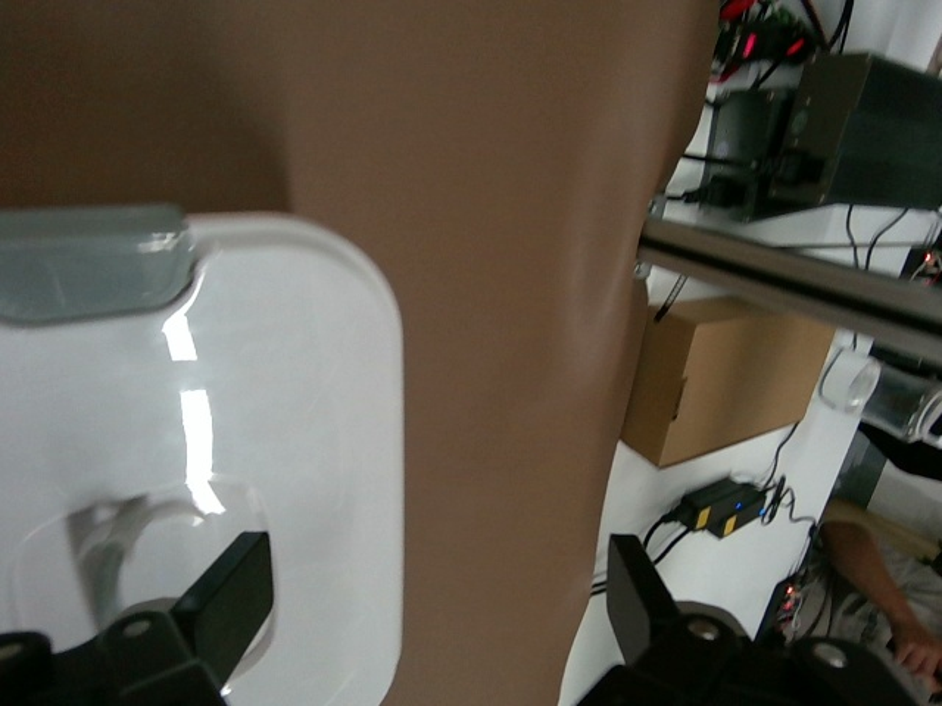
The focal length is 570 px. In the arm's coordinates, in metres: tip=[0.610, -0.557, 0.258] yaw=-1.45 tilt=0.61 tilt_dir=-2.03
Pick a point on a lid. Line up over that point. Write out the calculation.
Lid: at (142, 491)
Spot straight below the gripper: (309, 395)
Error right in the image ≈ -0.078 m
Error up in the image ≈ -0.029 m
Image right, in the arm's axes = (cos(yaw), sin(yaw)) = (cos(-1.45), sin(-1.45)) = (0.121, -0.993)
Image up, in the arm's axes = (-sin(yaw), cos(yaw)) = (0.993, 0.121)
Move = error right × image right + error up × image up = -0.078 × (0.121, -0.993) + (-0.029) × (0.993, 0.121) = (-0.038, 0.074) m
Goal = tip + move = (0.610, -0.557) + (-0.038, 0.074) = (0.572, -0.483) m
Length of the move = √((-0.038)² + 0.074²) = 0.083 m
Already lined up (within 0.02 m)? 0.083 ≥ 0.02, so no
